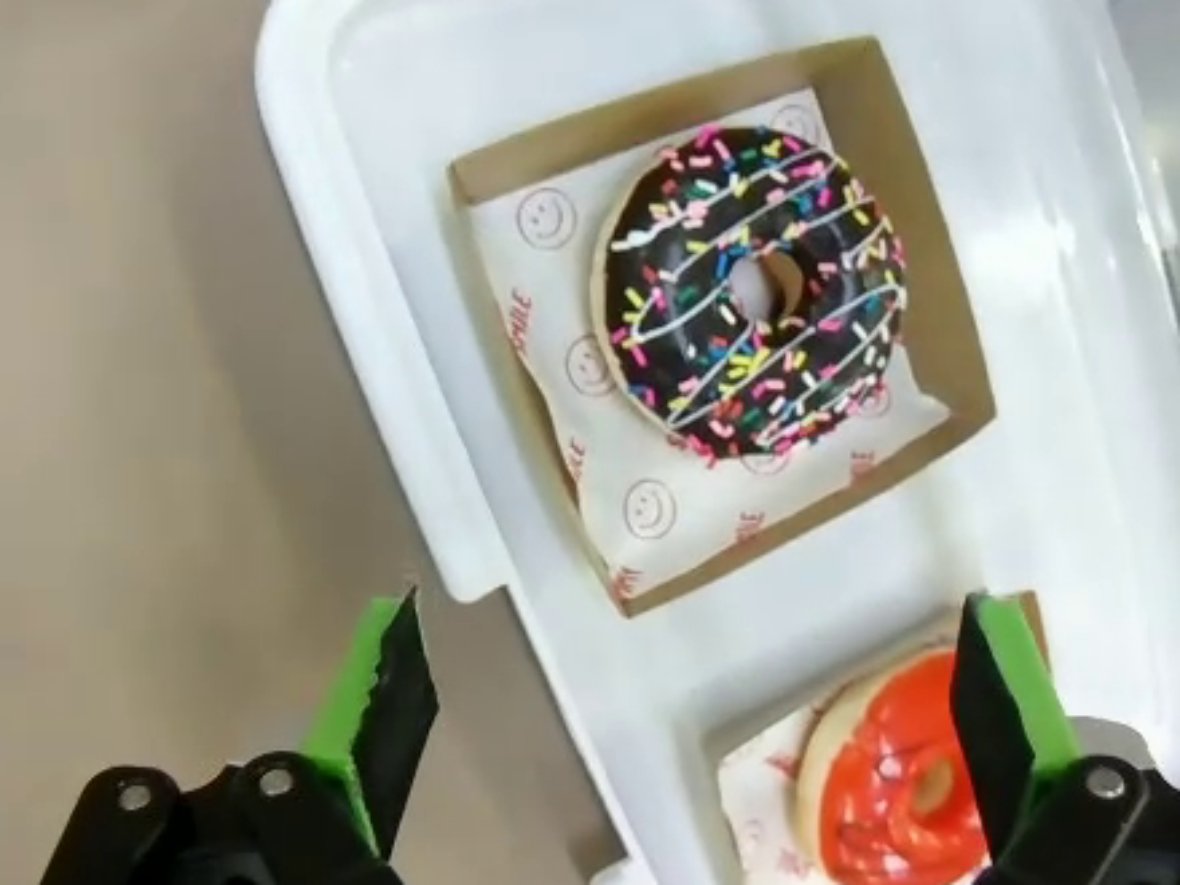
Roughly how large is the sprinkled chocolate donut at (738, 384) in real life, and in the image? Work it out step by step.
Physical size ≈ 8.8 cm
Opposite edges: (639, 180), (859, 400)
Size in pixels = √((859 - 639)² + (400 - 180)²) = 311 px
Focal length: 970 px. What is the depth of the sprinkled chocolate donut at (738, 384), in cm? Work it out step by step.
Depth = focal length × physical size / size in pixels = 970 × 8.8 / 311 = 27.4 cm
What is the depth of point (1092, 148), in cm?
36.4
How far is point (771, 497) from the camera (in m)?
0.291
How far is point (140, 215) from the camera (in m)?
0.237
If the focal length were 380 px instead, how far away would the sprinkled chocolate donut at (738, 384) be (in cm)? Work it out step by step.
Depth = focal length × physical size / size in pixels = 380 × 8.8 / 311 = 10.8 cm
